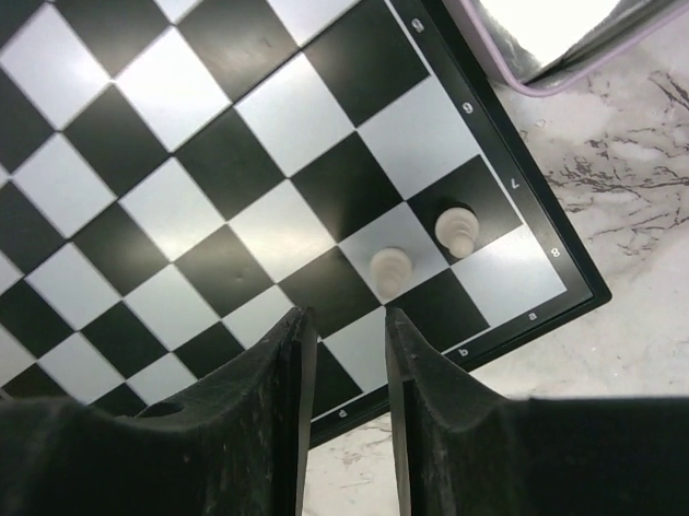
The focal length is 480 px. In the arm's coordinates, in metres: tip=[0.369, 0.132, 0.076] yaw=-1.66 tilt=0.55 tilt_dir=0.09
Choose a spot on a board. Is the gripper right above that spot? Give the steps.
Board: at (177, 149)
Where the gripper would land: (364, 270)
Error right in the picture ≈ -0.070 m
Error up in the picture ≈ 0.048 m
Picture right, in the arm's axes = (cos(yaw), sin(yaw)) = (cos(-1.66), sin(-1.66)) = (-0.089, -0.996)
Picture up, in the arm's axes = (-sin(yaw), cos(yaw)) = (0.996, -0.089)
Move = error right × picture right + error up × picture up = -0.070 × (-0.089, -0.996) + 0.048 × (0.996, -0.089) = (0.054, 0.065) m
Goal = tip + move = (0.369, 0.132) + (0.054, 0.065) = (0.423, 0.197) m
Length of the move = √(0.054² + 0.065²) = 0.085 m
Lined up (within 0.02 m)? 0.085 ≥ 0.02, so no
